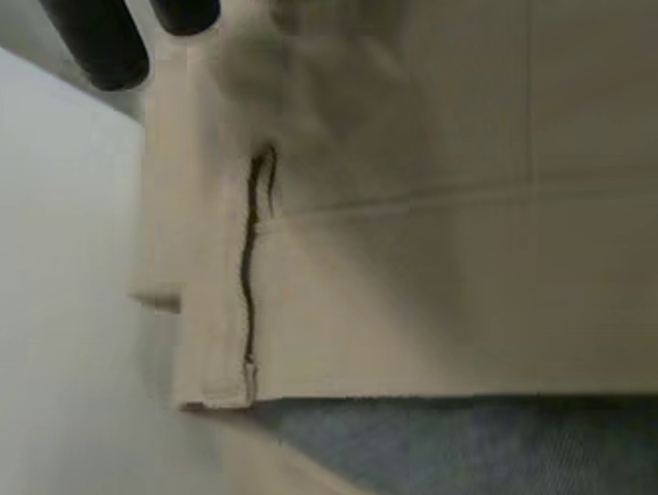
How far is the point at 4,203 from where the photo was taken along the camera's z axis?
434 mm

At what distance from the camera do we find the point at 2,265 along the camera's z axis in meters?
0.413

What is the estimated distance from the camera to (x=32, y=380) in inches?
15.28

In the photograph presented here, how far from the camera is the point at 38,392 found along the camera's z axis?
15.21 inches

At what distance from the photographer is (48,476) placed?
368 millimetres

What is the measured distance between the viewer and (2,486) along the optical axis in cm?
35.2

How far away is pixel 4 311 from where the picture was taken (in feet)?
1.311
